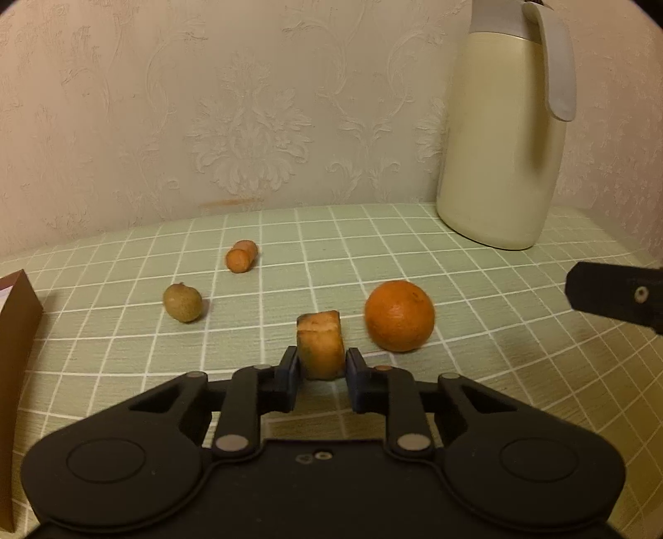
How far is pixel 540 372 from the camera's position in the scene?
0.159m

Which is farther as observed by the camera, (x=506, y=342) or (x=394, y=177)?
(x=394, y=177)

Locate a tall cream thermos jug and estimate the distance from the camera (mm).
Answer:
[505,137], 216 mm

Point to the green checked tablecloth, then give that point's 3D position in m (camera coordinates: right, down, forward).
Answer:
[455, 269], at (0.112, -0.010, 0.250)

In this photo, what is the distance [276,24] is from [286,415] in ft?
1.122

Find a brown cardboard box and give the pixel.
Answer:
(16, 331)

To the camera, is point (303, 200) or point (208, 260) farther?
point (303, 200)

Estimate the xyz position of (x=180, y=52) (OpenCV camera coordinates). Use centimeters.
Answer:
(-15.0, -23.7, 22.7)

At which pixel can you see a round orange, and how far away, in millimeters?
[399,316], 162 millimeters

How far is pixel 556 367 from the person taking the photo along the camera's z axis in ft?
0.527

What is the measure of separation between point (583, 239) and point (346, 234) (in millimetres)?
340

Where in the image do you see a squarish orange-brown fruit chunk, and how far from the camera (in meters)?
[320, 344], 0.132 meters

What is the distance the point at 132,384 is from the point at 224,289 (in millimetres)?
100

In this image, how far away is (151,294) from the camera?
21.8 centimetres

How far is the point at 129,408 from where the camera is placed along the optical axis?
68 mm

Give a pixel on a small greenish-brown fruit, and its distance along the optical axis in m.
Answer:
[182,303], 0.182 m

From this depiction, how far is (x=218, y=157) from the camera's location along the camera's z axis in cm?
30.9

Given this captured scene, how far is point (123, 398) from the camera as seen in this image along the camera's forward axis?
0.469 feet

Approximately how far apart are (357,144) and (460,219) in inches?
5.62

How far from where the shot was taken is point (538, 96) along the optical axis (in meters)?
0.179

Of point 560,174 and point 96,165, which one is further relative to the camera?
point 560,174

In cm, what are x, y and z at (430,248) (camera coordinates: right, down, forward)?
(9.8, -3.1, 27.6)

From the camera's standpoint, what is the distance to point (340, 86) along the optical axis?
285 mm
